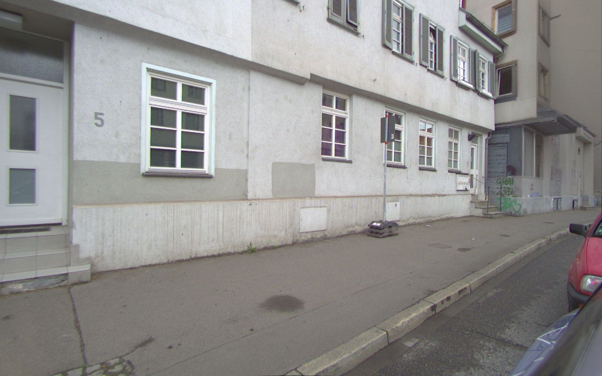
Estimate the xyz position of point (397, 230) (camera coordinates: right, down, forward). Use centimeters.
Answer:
(255, 113, 794)

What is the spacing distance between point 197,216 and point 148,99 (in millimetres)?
1978

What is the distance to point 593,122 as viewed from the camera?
1659 centimetres

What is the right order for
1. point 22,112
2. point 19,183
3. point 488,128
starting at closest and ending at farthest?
point 19,183 → point 22,112 → point 488,128

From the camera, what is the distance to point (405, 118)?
9.71 meters

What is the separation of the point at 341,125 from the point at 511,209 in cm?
1010

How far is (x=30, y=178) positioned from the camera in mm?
4729

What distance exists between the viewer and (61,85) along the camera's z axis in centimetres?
491

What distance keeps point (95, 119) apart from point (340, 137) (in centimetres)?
549

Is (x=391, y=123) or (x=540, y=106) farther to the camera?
(x=540, y=106)

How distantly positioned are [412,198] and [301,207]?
4.54m

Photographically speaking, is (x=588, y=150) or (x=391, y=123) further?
(x=588, y=150)

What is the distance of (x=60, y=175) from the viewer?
494 cm

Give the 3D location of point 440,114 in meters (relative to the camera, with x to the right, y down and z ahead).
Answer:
(4.98, -2.33, 10.83)

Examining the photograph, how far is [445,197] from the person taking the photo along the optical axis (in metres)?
10.9

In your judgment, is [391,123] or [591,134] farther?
[591,134]

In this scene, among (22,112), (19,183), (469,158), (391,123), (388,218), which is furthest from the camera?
(469,158)

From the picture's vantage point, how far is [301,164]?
22.5 feet

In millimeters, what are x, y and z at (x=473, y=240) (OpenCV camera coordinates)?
(4137, 1275, 7306)

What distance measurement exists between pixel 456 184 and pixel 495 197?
391 cm

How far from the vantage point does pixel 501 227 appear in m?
9.62

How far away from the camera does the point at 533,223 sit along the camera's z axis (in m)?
10.5

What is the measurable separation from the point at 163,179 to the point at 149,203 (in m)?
0.47
